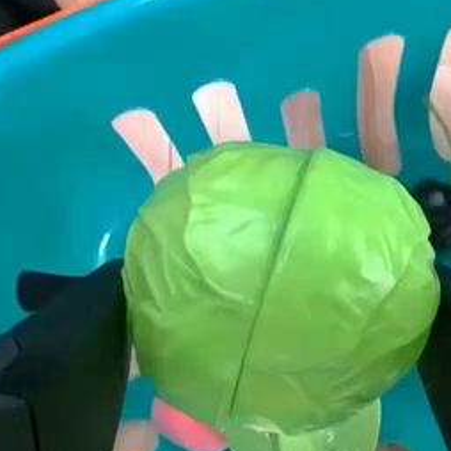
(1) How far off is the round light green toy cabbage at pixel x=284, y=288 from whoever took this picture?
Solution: Estimated at 8.0 cm.
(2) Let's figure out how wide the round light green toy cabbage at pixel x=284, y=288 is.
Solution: That'd be about 4.8 cm.
